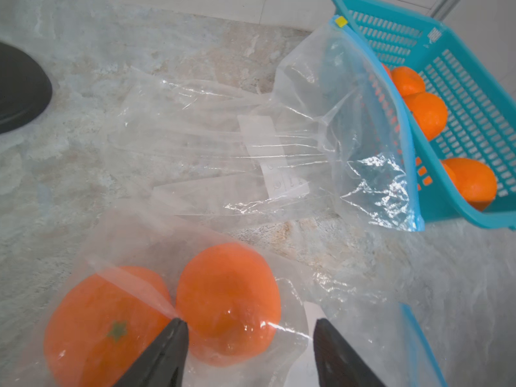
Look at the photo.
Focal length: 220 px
The sideways and vertical offset from the gripper's axis to the orange at (x=239, y=323) is 10 mm left and 43 mm down.
Measured along the approach axis, the fingertips are short of the orange at (x=239, y=323) by 29 mm.
